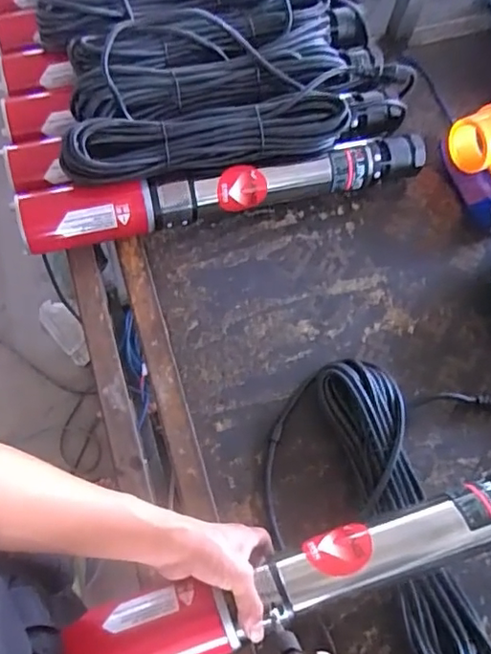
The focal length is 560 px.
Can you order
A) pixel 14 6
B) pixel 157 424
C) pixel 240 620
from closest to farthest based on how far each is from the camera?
pixel 240 620 → pixel 14 6 → pixel 157 424

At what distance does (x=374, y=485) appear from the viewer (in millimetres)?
607

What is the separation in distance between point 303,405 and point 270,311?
132mm

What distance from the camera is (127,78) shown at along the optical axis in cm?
69.3

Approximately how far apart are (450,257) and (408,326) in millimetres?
112

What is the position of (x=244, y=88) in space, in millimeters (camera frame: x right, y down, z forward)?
(-5, -301, 732)

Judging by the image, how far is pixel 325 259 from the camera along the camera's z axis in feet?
2.498

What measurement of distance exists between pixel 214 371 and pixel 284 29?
450mm

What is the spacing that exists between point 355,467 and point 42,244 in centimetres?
45.7

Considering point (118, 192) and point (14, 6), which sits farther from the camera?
point (14, 6)

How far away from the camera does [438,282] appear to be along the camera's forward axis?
0.751 m

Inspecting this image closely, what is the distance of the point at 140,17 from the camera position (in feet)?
2.456

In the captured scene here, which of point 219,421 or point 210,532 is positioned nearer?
point 210,532

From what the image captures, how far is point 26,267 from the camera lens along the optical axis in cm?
153.1

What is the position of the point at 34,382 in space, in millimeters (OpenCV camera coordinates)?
(-595, 159, 1504)

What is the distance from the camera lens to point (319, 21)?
2.586 feet

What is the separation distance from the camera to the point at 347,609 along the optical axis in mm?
595

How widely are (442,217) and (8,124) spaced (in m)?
0.585

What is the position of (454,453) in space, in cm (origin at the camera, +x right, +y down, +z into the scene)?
(23.6, 14.8, 67.7)

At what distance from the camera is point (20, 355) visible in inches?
60.13

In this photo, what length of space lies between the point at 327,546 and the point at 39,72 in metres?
0.695

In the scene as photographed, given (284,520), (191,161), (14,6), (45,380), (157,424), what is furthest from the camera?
(45,380)
